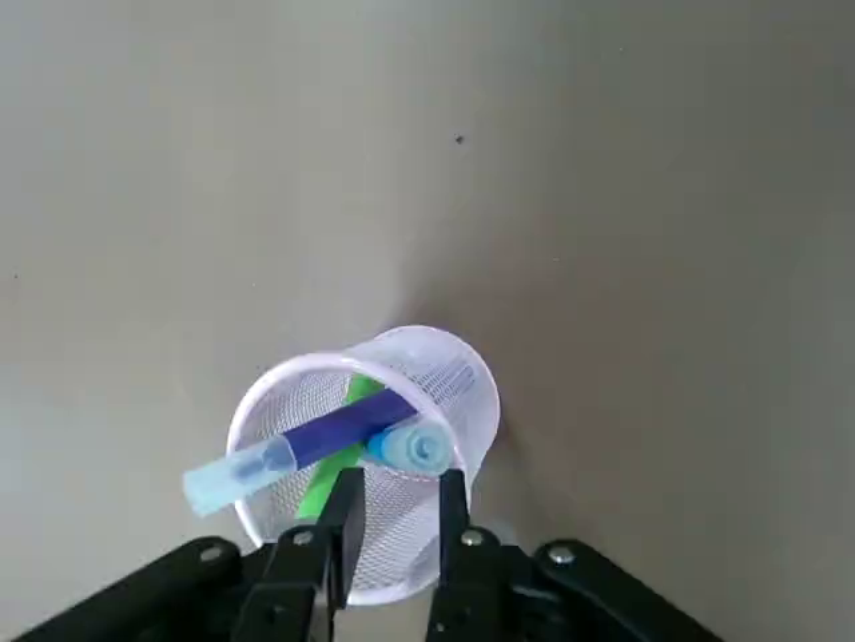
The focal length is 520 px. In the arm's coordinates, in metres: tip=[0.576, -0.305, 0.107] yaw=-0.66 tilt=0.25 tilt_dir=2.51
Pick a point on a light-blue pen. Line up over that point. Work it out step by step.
Light-blue pen: pixel (416, 448)
Where the gripper would land: (426, 463)
Error right in the picture: about -0.006 m
Error up in the picture: about 0.003 m
Picture right, in the arm's axes = (cos(yaw), sin(yaw)) = (cos(-0.66), sin(-0.66)) = (0.790, -0.613)
Picture up, in the arm's axes = (-sin(yaw), cos(yaw)) = (0.613, 0.790)
Move = error right * picture right + error up * picture up = -0.006 * (0.790, -0.613) + 0.003 * (0.613, 0.790) = (-0.003, 0.006) m
Target = tip + move = (0.576, -0.305) + (-0.003, 0.006) = (0.573, -0.299) m
Length of the move = sqrt((-0.003)^2 + 0.006^2) = 0.007 m
Already lined up (within 0.02 m)? 0.007 < 0.02, so yes
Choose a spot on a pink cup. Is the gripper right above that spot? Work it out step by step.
Pink cup: pixel (453, 365)
Where the gripper would land: (426, 463)
Error right in the picture: about -0.001 m
Error up in the picture: about 0.026 m
Picture right, in the arm's axes = (cos(yaw), sin(yaw)) = (cos(-0.66), sin(-0.66)) = (0.790, -0.613)
Picture up, in the arm's axes = (-sin(yaw), cos(yaw)) = (0.613, 0.790)
Move = error right * picture right + error up * picture up = -0.001 * (0.790, -0.613) + 0.026 * (0.613, 0.790) = (0.015, 0.021) m
Target = tip + move = (0.576, -0.305) + (0.015, 0.021) = (0.591, -0.284) m
Length of the move = sqrt(0.015^2 + 0.021^2) = 0.026 m
Lined up (within 0.02 m)? 0.026 >= 0.02, so no
